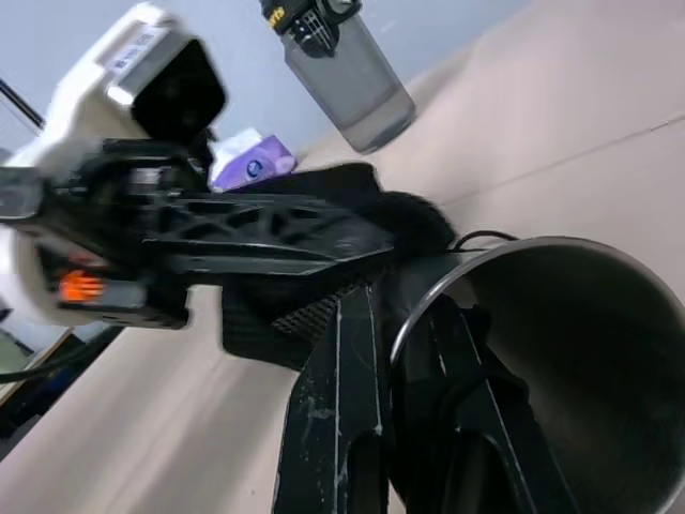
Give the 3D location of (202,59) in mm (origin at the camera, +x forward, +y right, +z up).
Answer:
(161, -52, 77)

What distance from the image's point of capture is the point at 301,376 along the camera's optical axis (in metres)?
0.069

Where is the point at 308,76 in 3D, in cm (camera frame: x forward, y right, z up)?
(43.4, -3.1, 18.8)

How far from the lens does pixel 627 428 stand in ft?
0.270

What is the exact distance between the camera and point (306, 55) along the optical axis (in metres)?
0.421

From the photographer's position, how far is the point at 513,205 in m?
0.210

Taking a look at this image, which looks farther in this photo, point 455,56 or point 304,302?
point 455,56

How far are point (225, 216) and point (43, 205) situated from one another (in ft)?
0.141

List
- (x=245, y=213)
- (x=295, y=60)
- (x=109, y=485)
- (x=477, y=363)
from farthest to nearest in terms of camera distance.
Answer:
(x=295, y=60) > (x=109, y=485) > (x=245, y=213) > (x=477, y=363)

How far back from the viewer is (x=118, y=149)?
0.135 m

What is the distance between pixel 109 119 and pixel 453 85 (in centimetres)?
37.7

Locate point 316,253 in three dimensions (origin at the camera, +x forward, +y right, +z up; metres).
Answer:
(0.103, -0.005, 0.001)

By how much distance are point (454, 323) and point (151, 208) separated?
0.098m

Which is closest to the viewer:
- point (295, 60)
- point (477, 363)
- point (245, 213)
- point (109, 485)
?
point (477, 363)

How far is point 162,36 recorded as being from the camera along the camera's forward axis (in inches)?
5.98

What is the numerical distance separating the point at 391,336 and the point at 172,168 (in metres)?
0.098

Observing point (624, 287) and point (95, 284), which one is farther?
point (95, 284)

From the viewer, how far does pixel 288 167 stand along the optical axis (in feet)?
2.141

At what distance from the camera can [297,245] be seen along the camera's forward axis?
10.7 cm

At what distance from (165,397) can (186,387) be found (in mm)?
29

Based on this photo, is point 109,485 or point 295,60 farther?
point 295,60

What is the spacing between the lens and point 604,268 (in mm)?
74

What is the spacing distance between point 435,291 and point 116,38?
0.499 feet
